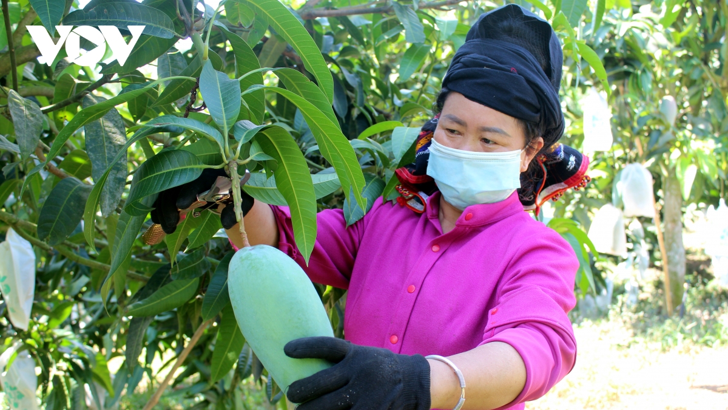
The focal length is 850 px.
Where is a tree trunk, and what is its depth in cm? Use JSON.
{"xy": [674, 238], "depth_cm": 394.2}
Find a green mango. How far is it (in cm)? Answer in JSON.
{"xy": [276, 309], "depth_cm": 104.3}
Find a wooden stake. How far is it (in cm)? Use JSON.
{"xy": [663, 257], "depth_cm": 392.5}
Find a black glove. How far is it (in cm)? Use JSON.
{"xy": [189, 198], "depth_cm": 118.5}
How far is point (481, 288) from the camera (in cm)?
132.1
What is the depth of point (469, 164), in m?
1.405
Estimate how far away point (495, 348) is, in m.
1.134
